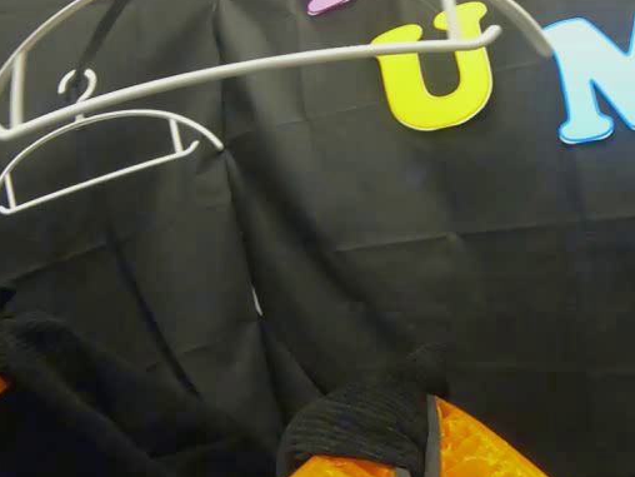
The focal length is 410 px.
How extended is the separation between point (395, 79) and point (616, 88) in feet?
1.60

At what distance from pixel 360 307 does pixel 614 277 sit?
1.893ft

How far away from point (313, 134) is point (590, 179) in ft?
2.16

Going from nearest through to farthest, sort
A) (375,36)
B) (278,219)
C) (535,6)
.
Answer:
(535,6) → (375,36) → (278,219)

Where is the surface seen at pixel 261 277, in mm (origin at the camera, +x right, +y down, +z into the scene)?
(-158, 121, 1107)

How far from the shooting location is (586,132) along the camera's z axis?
59.7 centimetres

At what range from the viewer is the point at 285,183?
1013 millimetres

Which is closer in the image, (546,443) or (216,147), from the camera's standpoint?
(546,443)

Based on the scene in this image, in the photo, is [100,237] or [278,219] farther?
[278,219]

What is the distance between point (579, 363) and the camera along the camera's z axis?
2.126ft

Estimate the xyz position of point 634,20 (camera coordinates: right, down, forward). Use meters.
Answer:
(0.578, -0.496, 0.483)

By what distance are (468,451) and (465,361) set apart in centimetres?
80.5

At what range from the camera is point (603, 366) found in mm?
616

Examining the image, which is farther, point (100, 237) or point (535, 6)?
point (100, 237)

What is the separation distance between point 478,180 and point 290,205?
474mm

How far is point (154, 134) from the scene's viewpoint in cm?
98.7

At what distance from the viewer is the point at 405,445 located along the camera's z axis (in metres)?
0.10

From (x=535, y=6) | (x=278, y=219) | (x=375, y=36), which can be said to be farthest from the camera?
(x=278, y=219)

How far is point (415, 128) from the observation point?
82.3 cm

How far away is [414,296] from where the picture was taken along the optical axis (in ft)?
2.83

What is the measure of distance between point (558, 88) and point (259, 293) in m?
0.94

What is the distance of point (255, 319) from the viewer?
3.642ft

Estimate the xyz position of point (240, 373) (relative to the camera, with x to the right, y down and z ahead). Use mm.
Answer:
(-232, 420, 1056)
